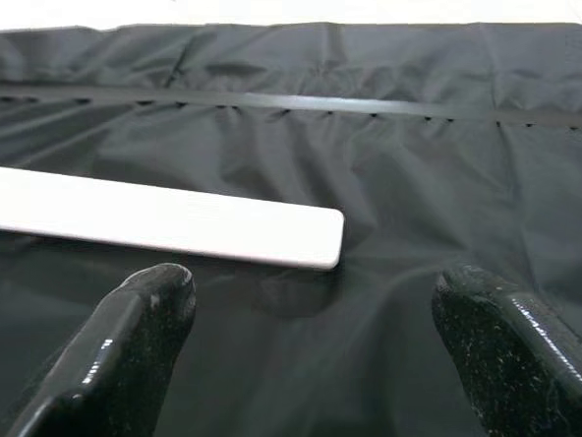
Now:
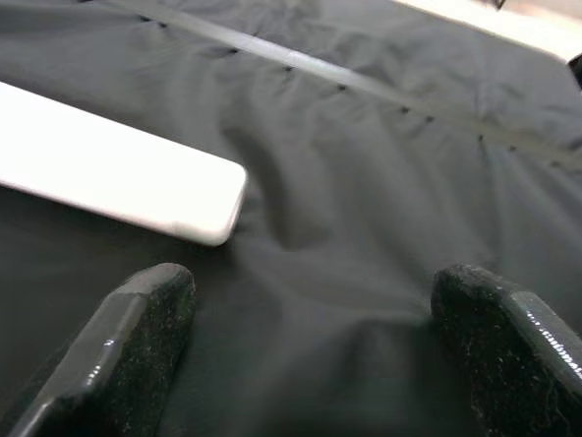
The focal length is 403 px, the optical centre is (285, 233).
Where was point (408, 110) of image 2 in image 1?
[430, 118]
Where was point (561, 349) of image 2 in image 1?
on the gripper
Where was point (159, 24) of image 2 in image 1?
[232, 107]
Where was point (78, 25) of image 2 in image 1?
[181, 126]
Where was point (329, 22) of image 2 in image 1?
[355, 64]
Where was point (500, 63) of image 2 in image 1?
[514, 51]
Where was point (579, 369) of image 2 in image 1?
on the gripper
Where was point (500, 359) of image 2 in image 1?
on the gripper
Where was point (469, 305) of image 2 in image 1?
on the gripper
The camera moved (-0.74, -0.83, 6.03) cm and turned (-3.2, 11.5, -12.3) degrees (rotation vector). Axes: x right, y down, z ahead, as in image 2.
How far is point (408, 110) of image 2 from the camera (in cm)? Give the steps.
Match in image 1: (430, 118)
Lens distortion: small
With the camera's turn undone = (430, 118) rotated by (3.2, -11.5, 12.3) degrees = (368, 124)
Parallax in x = 368 − 408 = -40 px
Pixels from centre = 368 − 285 = 83 px
Depth = (focal length × move right − pixels from centre × move ahead) / parallax = (403 × (-0.74) − 83 × 6.03) / (-40) = (-298.22 − 500.49) / (-40) = -798.71 / (-40) = 20.0 cm
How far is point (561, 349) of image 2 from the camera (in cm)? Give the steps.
Match in image 1: it moves with the camera, so can't triangulate
Depth ≈ 6.2 cm
